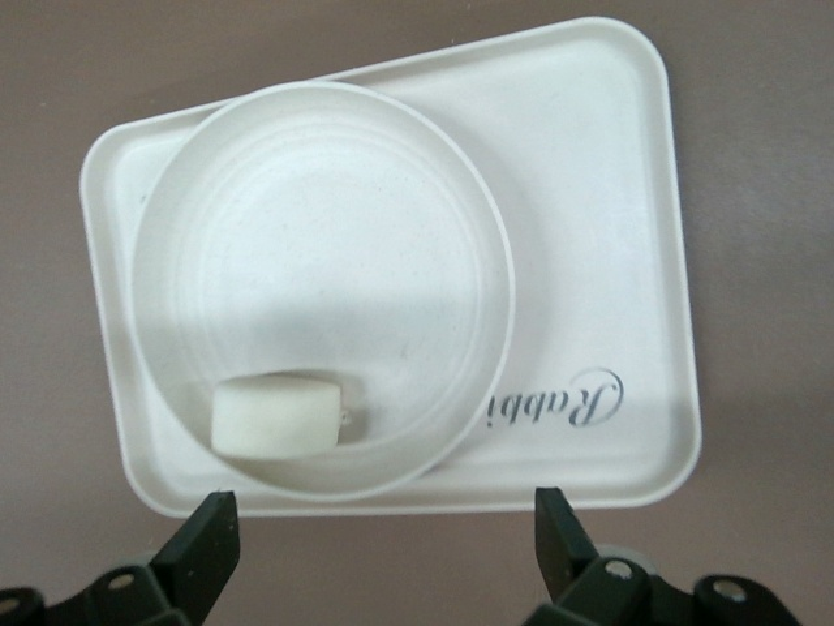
To reach the bun from the image centre, should the gripper move towards or away from the image's left edge?
towards
In an unaltered print of this photo, which half, right or left, should you tell a friend to check for the bun?
left
